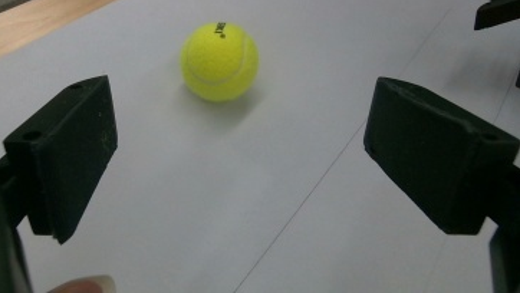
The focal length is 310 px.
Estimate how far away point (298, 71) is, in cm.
31.6
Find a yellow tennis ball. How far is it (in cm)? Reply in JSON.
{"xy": [220, 59], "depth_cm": 23.8}
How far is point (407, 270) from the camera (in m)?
0.21
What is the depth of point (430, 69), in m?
0.34
